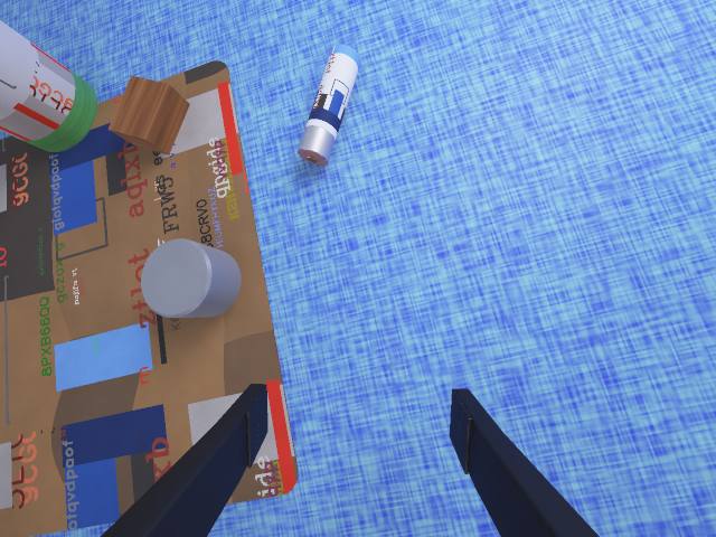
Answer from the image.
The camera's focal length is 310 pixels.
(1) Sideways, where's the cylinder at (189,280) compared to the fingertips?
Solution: 8.5 centimeters to the left
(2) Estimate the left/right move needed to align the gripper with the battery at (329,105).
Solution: 1.7 centimeters to the left
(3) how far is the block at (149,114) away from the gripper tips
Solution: about 20.7 centimeters
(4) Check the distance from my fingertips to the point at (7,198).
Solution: about 29.3 centimeters
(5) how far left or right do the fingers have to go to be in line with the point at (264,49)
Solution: 6.4 centimeters to the left
